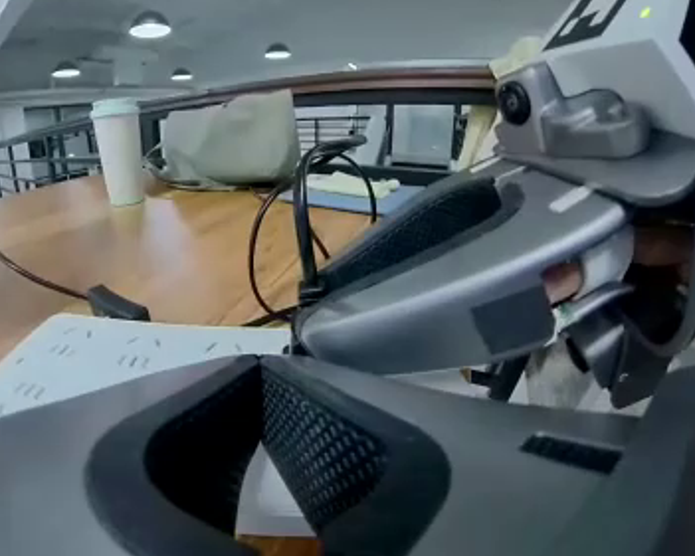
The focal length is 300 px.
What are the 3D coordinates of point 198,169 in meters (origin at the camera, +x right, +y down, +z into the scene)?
(-0.283, -0.206, 0.499)

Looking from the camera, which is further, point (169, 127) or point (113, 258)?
point (169, 127)

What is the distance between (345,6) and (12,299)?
5.688 metres

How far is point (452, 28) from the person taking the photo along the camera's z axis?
159.66 inches

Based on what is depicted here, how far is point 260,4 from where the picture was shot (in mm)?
3313

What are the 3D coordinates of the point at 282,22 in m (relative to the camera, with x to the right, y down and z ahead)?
(-0.914, -4.432, 3.942)

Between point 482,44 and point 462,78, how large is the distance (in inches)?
224.67

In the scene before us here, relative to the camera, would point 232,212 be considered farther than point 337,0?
No

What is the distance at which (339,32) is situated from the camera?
4228 millimetres

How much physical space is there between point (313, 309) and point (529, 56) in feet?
2.132

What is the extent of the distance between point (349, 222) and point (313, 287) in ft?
0.929

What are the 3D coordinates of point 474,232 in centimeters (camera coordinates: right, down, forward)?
(3.9, -1.3, 9.2)

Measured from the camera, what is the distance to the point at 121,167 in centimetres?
38.5

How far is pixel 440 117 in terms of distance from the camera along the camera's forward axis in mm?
5592

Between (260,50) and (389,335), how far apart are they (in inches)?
254.80

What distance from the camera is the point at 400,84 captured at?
543 mm

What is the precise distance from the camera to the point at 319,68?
514.5 centimetres

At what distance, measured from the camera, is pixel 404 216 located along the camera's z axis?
13.6 centimetres

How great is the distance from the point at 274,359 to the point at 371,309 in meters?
0.043

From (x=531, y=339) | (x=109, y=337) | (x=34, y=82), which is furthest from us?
(x=34, y=82)

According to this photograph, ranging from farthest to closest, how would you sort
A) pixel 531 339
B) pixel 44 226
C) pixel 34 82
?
pixel 34 82, pixel 44 226, pixel 531 339

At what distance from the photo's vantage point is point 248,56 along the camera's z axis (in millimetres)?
4697

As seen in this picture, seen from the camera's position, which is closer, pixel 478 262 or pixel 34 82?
pixel 478 262
